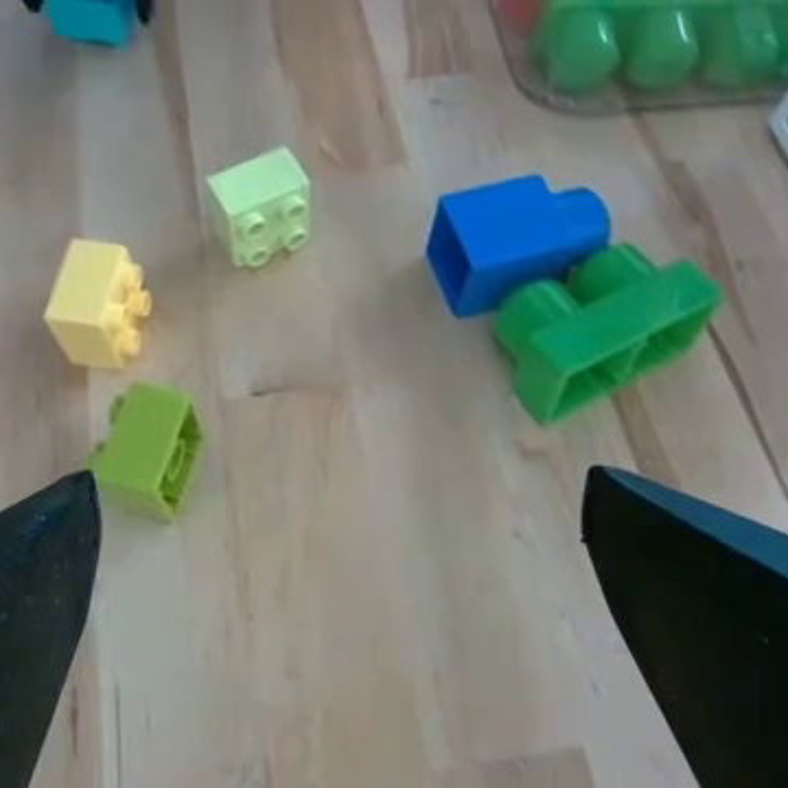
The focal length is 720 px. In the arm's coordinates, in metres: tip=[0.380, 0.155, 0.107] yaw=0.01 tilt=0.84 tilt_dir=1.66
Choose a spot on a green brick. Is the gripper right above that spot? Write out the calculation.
Green brick: at (607, 331)
Where the gripper would land: (363, 629)
Error right in the picture ≈ 0.078 m
Error up in the picture ≈ 0.082 m
Picture right, in the arm's axes = (cos(yaw), sin(yaw)) = (cos(0.01), sin(0.01)) = (1.000, 0.010)
Picture up, in the arm's axes = (-sin(yaw), cos(yaw)) = (-0.010, 1.000)
Move = error right × picture right + error up × picture up = 0.078 × (1.000, 0.010) + 0.082 × (-0.010, 1.000) = (0.077, 0.083) m
Goal = tip + move = (0.380, 0.155) + (0.077, 0.083) = (0.457, 0.238) m
Length of the move = √(0.077² + 0.083²) = 0.113 m
Lined up (within 0.02 m)? 0.113 ≥ 0.02, so no
